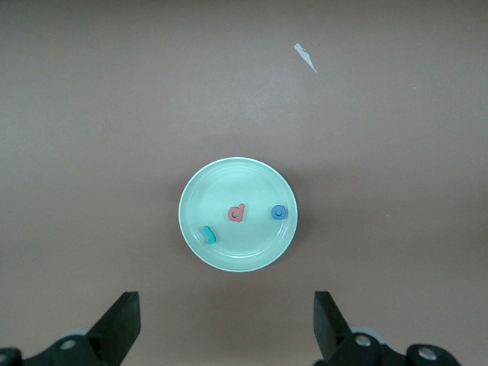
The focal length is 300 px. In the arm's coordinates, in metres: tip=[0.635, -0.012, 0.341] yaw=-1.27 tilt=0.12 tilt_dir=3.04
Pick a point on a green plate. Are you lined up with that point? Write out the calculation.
Green plate: pixel (242, 243)
Going straight down, the gripper lands at: (249, 182)
Error right in the picture ≈ -0.013 m
Error up in the picture ≈ -0.107 m
Picture right, in the arm's axes = (cos(yaw), sin(yaw)) = (cos(-1.27), sin(-1.27)) = (0.296, -0.955)
Picture up, in the arm's axes = (-sin(yaw), cos(yaw)) = (0.955, 0.296)
Move = error right × picture right + error up × picture up = -0.013 × (0.296, -0.955) + (-0.107) × (0.955, 0.296) = (-0.106, -0.019) m
Target = tip + move = (0.635, -0.012) + (-0.106, -0.019) = (0.529, -0.031) m
Distance to move = √((-0.106)² + (-0.019)²) = 0.108 m
Lined up (within 0.02 m)? 0.108 ≥ 0.02, so no
